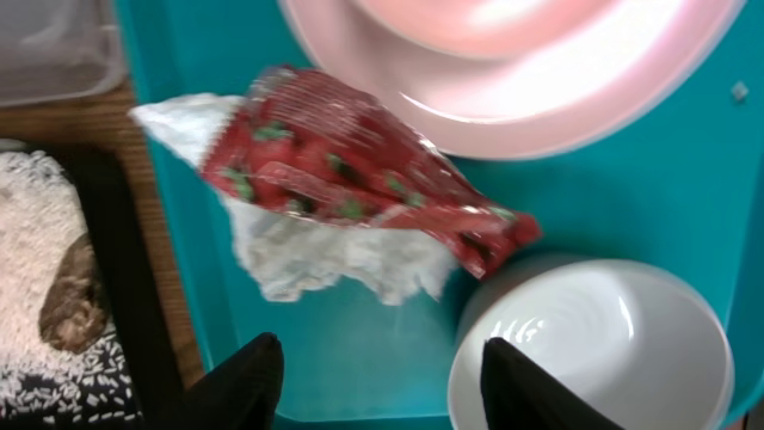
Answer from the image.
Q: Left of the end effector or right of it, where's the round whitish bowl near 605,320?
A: right
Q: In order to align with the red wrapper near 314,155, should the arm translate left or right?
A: left
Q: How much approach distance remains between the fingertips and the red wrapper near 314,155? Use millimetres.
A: 73 mm
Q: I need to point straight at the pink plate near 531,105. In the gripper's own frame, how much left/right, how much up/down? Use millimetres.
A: right by 68 mm and up by 40 mm
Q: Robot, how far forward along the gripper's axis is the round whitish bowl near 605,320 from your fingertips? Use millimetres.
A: 93 mm
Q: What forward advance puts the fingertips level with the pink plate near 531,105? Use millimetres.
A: 109 mm
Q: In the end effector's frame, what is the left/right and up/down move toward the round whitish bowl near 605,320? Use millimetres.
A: right by 122 mm and down by 71 mm
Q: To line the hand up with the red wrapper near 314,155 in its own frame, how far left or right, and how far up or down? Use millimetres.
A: left by 26 mm and up by 27 mm
